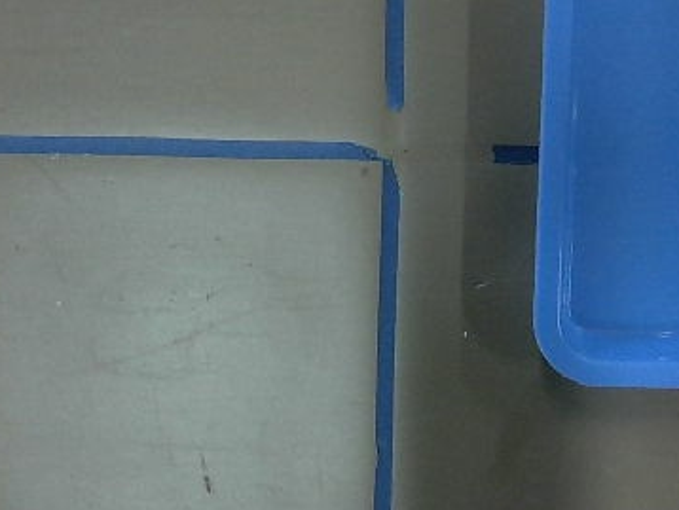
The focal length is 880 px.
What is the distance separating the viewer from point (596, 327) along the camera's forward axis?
1.623 ft

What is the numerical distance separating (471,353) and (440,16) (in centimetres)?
19.0

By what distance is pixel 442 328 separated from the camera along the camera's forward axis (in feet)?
1.643

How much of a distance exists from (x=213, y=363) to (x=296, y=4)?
207 mm

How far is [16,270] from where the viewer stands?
50.7 centimetres

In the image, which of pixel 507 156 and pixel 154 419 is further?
pixel 154 419

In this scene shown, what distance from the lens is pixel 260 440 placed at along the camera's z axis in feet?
1.692

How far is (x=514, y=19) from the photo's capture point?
472mm

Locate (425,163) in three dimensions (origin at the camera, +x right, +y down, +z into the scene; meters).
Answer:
(0.048, -0.051, 0.487)

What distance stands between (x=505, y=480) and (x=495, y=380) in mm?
61

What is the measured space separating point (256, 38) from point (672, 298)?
10.80 inches

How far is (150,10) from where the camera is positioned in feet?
1.581

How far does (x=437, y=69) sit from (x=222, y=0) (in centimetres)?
12.3

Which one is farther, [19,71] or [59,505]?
[59,505]

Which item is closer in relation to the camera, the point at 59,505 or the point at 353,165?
the point at 353,165

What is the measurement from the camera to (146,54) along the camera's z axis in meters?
0.485

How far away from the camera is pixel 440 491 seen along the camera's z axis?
1.691ft

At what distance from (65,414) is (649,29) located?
1.295ft

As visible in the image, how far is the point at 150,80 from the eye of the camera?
48.8 centimetres

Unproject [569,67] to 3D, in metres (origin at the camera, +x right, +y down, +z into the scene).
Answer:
(0.118, -0.096, 0.443)

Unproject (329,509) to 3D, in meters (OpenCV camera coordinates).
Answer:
(-0.006, 0.150, 0.520)
